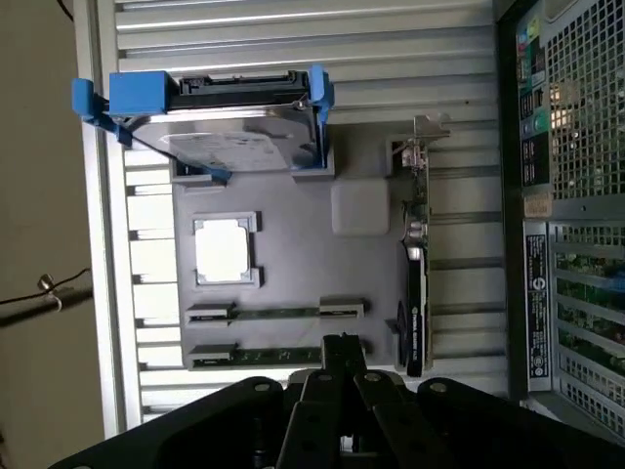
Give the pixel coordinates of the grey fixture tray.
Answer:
(293, 263)

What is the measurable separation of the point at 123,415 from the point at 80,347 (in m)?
1.064

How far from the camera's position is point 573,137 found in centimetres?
24.4

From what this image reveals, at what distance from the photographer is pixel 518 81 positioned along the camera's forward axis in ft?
0.988

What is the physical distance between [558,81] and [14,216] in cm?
149.0

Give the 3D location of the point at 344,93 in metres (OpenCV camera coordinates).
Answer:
(0.028, -0.125, 0.330)

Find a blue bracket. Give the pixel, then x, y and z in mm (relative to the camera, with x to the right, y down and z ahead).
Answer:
(140, 94), at (-78, -66, 174)

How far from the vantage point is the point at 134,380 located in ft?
1.130

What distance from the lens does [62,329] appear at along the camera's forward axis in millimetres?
1227

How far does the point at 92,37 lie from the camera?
1.104ft

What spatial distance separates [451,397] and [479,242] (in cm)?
25.5

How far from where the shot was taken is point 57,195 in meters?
1.211

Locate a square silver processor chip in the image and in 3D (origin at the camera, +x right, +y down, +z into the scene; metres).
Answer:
(225, 249), at (-0.071, 0.009, 0.317)

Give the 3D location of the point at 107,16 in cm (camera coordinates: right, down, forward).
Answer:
(-18.0, -19.7, 33.6)

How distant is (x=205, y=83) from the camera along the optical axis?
0.585ft

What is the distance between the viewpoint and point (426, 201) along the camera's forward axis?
24.8cm

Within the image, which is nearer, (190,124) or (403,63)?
(190,124)

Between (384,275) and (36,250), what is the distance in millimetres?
1310

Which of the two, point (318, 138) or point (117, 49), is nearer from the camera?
point (318, 138)

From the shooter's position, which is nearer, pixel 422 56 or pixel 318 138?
pixel 318 138

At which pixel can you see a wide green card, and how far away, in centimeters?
(415,293), 25.4 centimeters
